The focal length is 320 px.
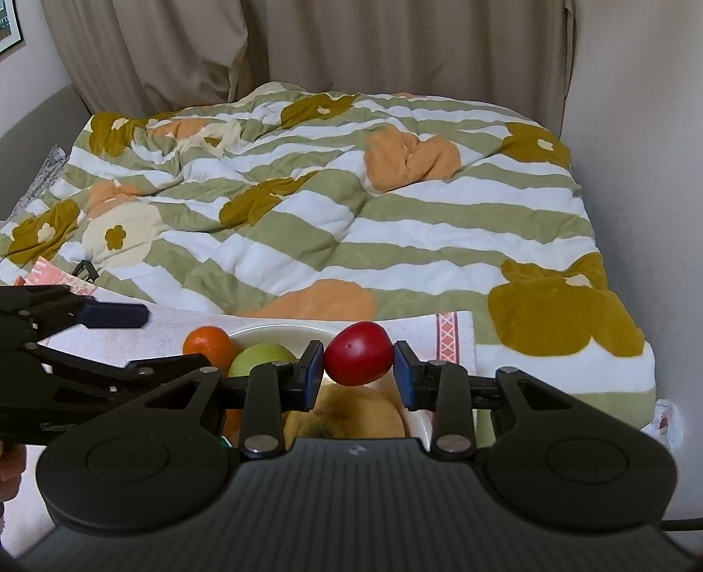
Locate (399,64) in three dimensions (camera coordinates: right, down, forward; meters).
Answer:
(0.158, -0.735, 1.000)

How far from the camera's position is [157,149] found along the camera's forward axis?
82.6cm

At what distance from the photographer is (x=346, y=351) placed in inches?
5.31

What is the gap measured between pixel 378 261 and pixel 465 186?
265 mm

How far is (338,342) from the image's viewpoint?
5.46 inches

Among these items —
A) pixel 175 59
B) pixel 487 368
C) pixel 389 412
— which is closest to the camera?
pixel 389 412

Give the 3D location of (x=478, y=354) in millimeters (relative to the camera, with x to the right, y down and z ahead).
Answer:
(144, 98, 356)

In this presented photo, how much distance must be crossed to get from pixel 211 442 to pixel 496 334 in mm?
371

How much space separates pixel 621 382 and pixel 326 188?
1.874ft

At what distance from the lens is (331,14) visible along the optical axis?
2.913 ft

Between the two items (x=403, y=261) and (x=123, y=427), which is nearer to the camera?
(x=123, y=427)

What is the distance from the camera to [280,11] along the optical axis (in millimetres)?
860

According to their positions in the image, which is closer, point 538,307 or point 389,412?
point 389,412

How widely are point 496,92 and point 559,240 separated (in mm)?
813

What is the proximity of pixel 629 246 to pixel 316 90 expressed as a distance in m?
1.177

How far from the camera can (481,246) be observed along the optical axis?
53.1cm

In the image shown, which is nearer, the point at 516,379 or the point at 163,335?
the point at 516,379

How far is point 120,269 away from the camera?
1.960ft

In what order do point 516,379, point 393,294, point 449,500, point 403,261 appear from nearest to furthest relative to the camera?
1. point 449,500
2. point 516,379
3. point 393,294
4. point 403,261

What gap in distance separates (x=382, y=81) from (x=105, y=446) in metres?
1.275

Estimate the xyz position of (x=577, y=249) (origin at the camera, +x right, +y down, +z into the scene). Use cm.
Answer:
(38.5, -3.7, 47.6)

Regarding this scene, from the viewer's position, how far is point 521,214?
1.842 ft

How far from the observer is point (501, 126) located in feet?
2.518
